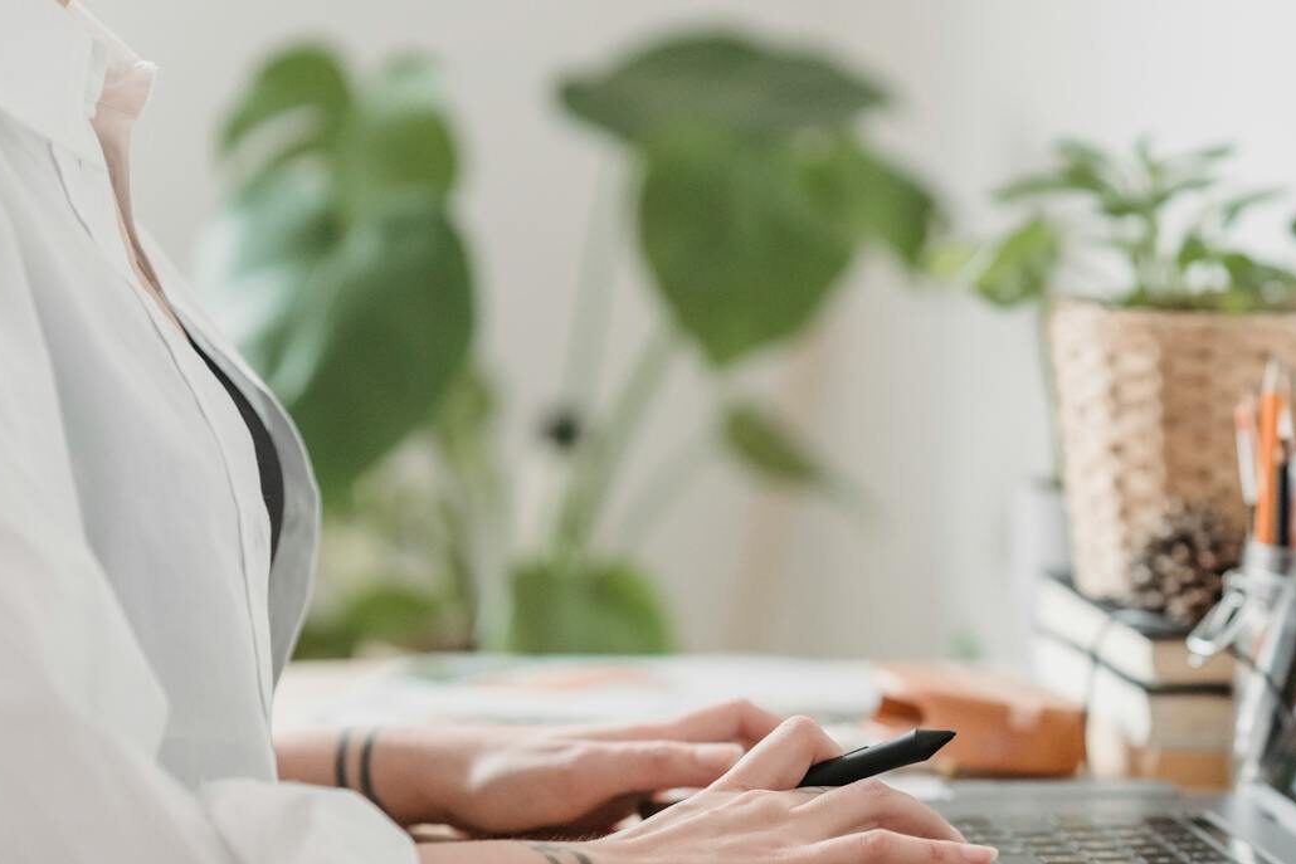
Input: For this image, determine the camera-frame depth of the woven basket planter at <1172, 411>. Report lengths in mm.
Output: Roughly 1314mm.
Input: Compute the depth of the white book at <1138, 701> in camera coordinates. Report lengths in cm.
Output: Its depth is about 128.7cm.
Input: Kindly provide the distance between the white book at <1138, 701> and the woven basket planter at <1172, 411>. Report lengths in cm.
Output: roughly 12.5cm
